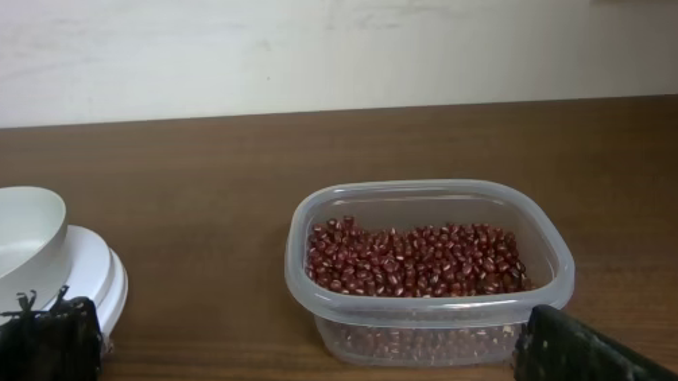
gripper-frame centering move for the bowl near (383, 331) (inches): right 1 and down 4
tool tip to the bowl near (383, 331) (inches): 6
